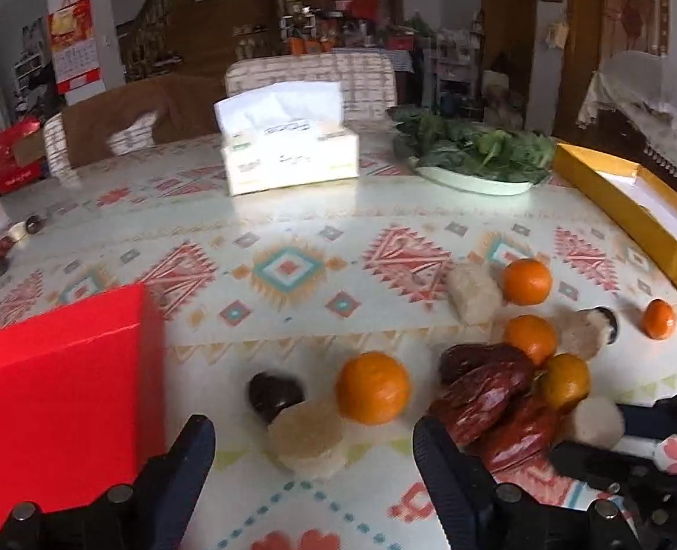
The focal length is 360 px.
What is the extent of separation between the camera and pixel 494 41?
2918 millimetres

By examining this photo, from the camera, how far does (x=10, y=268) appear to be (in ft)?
0.979

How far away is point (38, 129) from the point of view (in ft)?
5.736

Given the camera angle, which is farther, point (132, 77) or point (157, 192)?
point (132, 77)

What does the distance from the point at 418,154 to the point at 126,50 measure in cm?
329.1

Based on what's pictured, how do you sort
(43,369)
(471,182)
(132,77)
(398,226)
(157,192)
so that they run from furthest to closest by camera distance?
(132,77) > (157,192) > (471,182) > (398,226) > (43,369)

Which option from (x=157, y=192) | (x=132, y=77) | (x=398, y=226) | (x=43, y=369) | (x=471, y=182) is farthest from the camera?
(x=132, y=77)

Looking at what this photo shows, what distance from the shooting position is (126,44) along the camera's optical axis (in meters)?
2.282

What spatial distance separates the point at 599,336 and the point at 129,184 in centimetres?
55.3

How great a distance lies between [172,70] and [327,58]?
3.153 metres

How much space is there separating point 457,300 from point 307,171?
225mm

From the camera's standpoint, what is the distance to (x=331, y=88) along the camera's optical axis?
36.4cm

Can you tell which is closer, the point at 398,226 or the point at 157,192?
the point at 398,226

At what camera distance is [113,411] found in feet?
0.536

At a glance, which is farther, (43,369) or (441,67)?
(441,67)

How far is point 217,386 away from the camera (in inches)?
7.26

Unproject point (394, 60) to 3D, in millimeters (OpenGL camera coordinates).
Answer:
(460, 1701, -2449)

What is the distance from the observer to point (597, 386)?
6.99 inches

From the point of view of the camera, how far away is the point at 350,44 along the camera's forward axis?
2.458 metres

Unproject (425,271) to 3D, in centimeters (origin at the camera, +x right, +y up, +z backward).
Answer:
(6.5, 0.4, -26.5)

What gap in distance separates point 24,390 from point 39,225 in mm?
315

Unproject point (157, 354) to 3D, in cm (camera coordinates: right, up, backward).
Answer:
(-10.6, -4.4, -18.6)

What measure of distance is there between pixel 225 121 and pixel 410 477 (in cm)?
36.2
